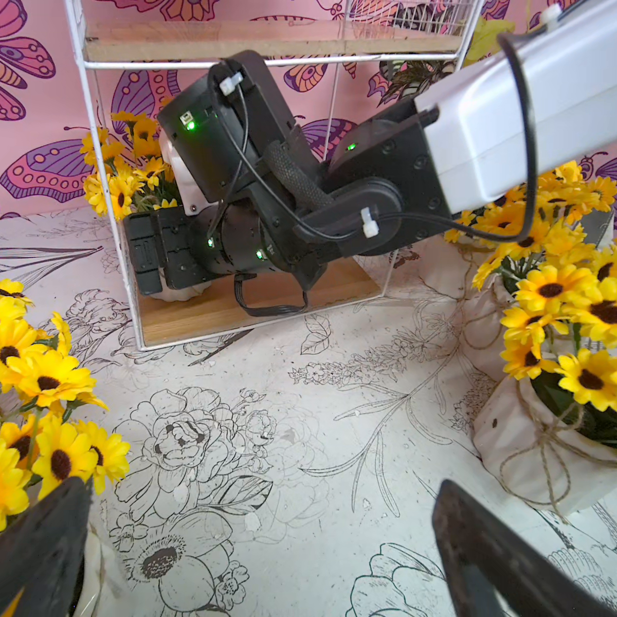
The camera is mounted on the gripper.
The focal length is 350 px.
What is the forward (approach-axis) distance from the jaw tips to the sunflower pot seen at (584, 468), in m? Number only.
0.094
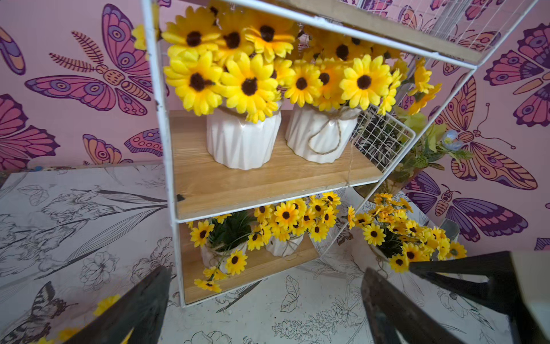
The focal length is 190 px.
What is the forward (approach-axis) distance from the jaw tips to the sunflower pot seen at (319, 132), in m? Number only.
0.181
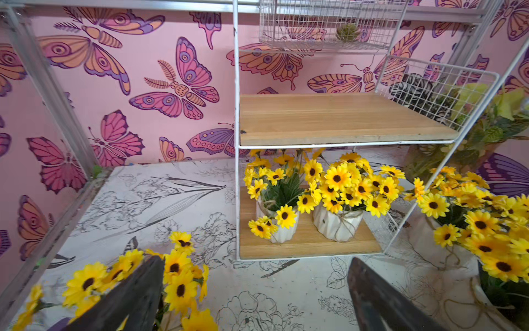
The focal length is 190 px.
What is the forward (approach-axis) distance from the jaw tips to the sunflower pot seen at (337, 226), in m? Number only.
0.213
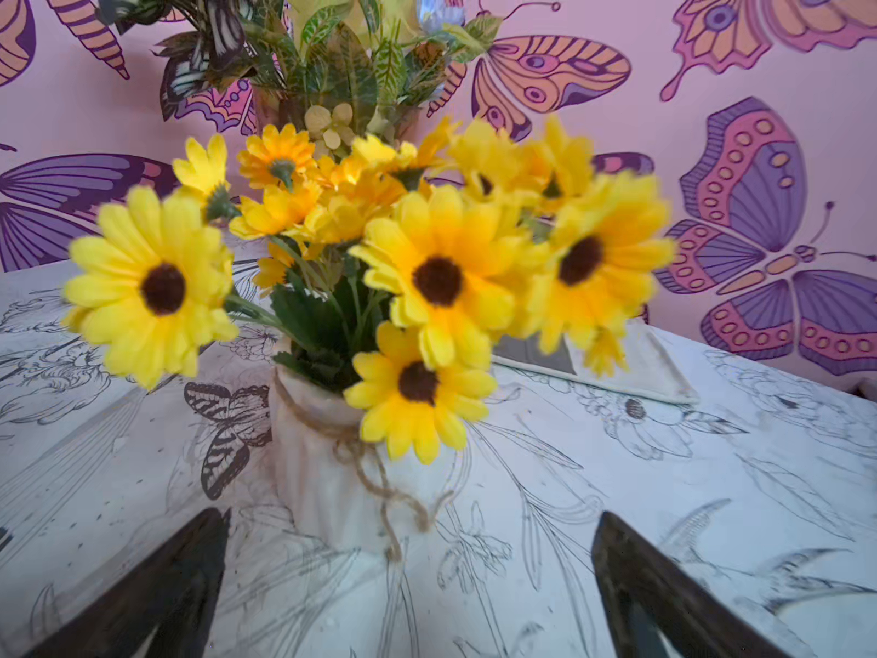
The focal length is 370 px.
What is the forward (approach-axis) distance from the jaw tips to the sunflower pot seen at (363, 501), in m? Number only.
0.038
